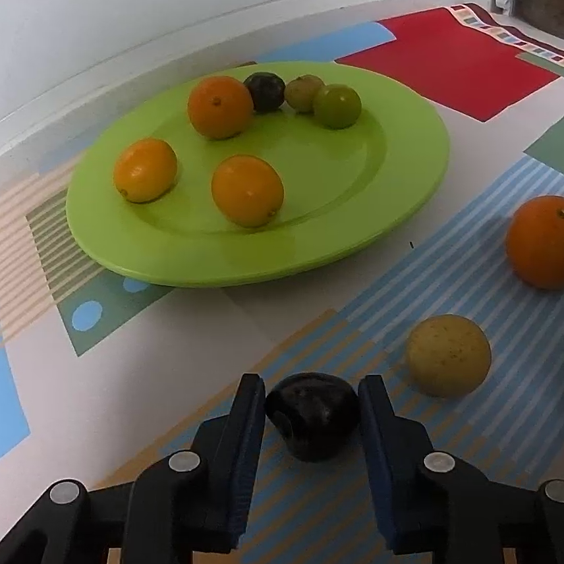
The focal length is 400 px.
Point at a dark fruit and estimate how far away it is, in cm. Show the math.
Pixel: (313, 408)
Opposite edges: (281, 434), (352, 390)
Span in pixels = sqrt((352 - 281)^2 + (434 - 390)^2) = 84 px
Physical span ≈ 2.5 cm
Distance = focal length * physical span / span in pixels = 400 * 2.5 / 84 = 11.9 cm
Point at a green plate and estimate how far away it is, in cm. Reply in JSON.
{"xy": [354, 182], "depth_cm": 20.0}
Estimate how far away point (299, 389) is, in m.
0.114
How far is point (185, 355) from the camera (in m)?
0.151
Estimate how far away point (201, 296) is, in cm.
16.9
